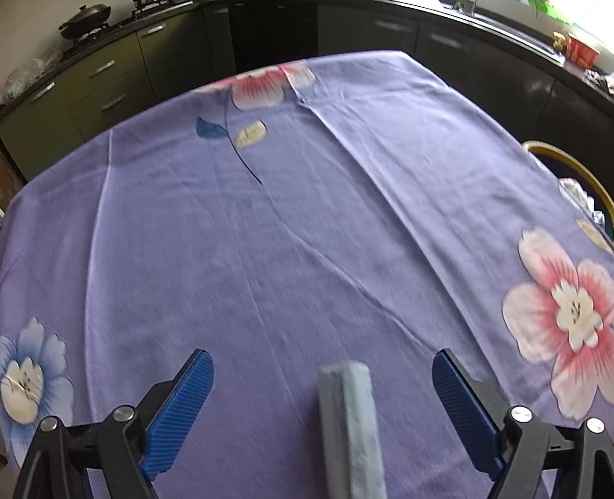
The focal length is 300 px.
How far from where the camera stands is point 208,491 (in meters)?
0.111

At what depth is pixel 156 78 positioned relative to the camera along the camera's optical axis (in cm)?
129.4

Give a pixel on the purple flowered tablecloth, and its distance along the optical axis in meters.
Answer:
(276, 229), 0.211 meters

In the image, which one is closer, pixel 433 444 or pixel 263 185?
pixel 433 444

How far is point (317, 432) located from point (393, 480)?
0.050 metres

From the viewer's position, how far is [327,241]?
0.665ft

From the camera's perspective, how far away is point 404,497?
10.6cm

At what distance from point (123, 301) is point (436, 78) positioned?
0.474 metres

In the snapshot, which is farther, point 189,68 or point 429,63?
point 189,68

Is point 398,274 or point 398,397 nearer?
point 398,397

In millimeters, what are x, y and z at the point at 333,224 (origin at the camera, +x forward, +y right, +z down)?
(211, 18, -18)

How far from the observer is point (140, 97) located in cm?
130.4

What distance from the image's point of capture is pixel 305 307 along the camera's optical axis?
0.572 feet

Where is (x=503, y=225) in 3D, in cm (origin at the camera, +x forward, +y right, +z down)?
(20.8, 16.3, -2.4)

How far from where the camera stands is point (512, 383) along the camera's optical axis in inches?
5.34

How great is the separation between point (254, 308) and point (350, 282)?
61 millimetres

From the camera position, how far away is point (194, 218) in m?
0.221

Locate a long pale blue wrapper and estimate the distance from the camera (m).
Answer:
(356, 466), 0.098 m

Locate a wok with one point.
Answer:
(83, 11)

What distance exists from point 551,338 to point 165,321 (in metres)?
0.265
